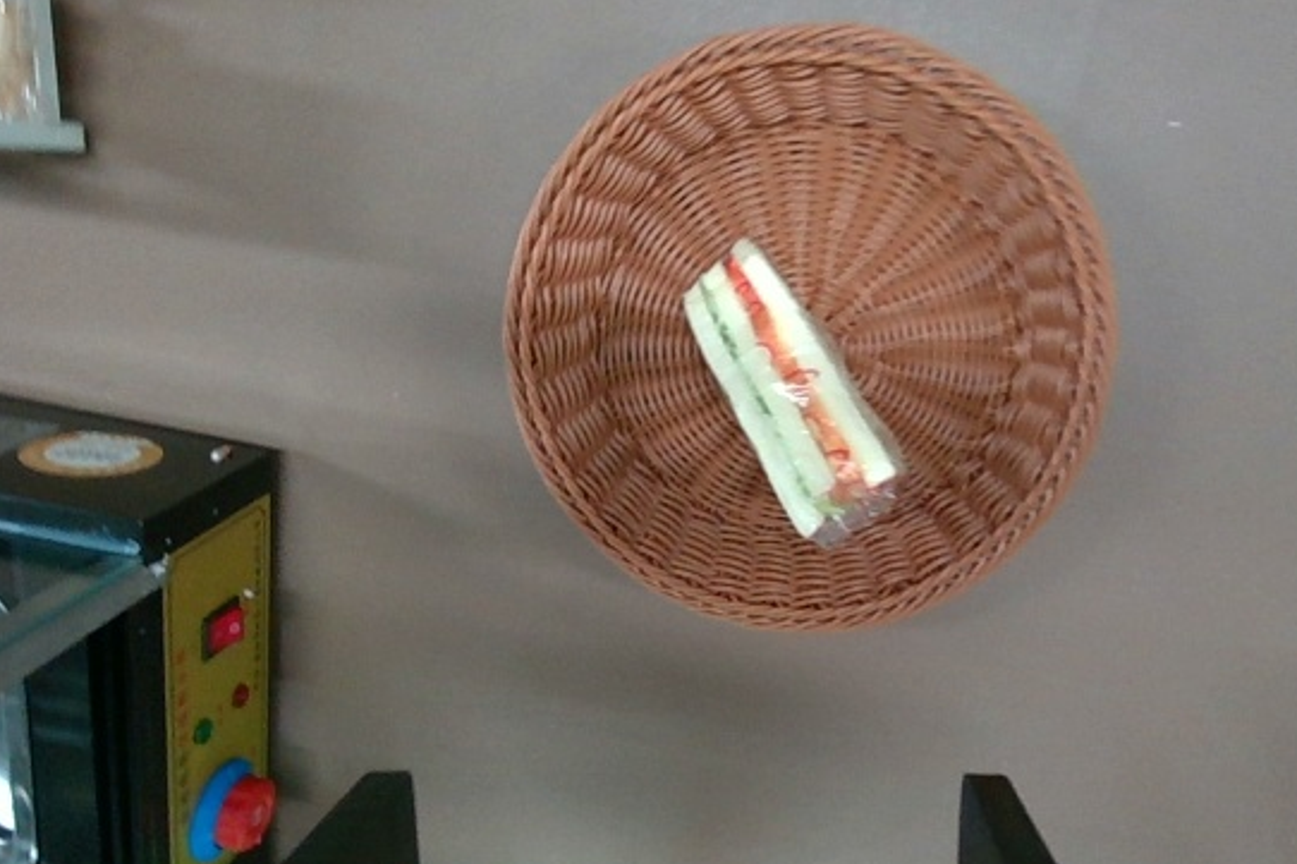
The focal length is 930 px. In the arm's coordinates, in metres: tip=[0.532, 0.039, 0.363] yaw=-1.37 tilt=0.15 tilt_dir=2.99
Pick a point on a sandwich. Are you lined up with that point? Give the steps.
Sandwich: pixel (793, 388)
Going straight down, the gripper lands at: (764, 428)
Offset right in the picture ≈ 0.013 m
Offset up in the picture ≈ 0.019 m
Picture right, in the arm's axes = (cos(yaw), sin(yaw)) = (cos(-1.37), sin(-1.37)) = (0.199, -0.980)
Picture up, in the arm's axes = (-sin(yaw), cos(yaw)) = (0.980, 0.199)
Move = offset right * picture right + offset up * picture up = 0.013 * (0.199, -0.980) + 0.019 * (0.980, 0.199) = (0.021, -0.009) m
Goal = tip + move = (0.532, 0.039) + (0.021, -0.009) = (0.553, 0.030) m
Length of the move = sqrt(0.021^2 + (-0.009)^2) = 0.023 m
Lined up (within 0.02 m)? 0.023 >= 0.02, so no
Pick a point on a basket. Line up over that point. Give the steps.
Basket: pixel (951, 216)
Going straight down, the gripper lands at: (764, 428)
Offset right in the picture ≈ 0.091 m
Offset up in the picture ≈ 0.090 m
Picture right, in the arm's axes = (cos(yaw), sin(yaw)) = (cos(-1.37), sin(-1.37)) = (0.199, -0.980)
Picture up, in the arm's axes = (-sin(yaw), cos(yaw)) = (0.980, 0.199)
Move = offset right * picture right + offset up * picture up = 0.091 * (0.199, -0.980) + 0.090 * (0.980, 0.199) = (0.106, -0.071) m
Goal = tip + move = (0.532, 0.039) + (0.106, -0.071) = (0.638, -0.032) m
Length of the move = sqrt(0.106^2 + (-0.071)^2) = 0.128 m
Lined up before the move (within 0.02 m)? 0.128 >= 0.02, so no
